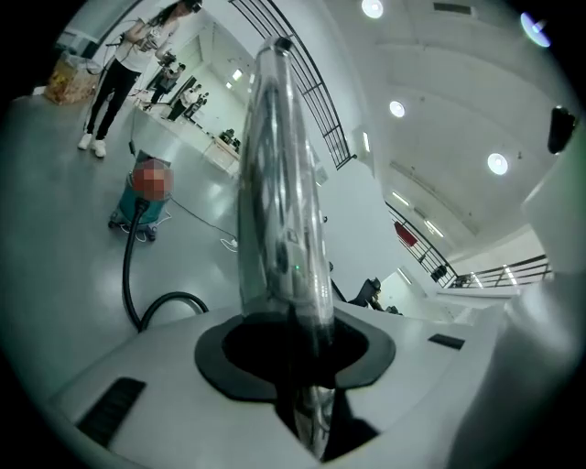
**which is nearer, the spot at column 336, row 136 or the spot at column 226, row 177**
The spot at column 226, row 177

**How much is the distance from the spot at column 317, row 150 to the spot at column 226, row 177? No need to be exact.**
301 centimetres

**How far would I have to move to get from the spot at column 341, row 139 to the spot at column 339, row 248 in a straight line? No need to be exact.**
401 centimetres

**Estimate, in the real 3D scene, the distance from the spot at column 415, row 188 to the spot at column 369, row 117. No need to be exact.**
422 centimetres

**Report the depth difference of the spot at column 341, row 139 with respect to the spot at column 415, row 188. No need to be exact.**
-106 centimetres

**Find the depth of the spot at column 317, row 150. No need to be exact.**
422 centimetres

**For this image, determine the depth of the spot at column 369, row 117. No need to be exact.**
406 centimetres

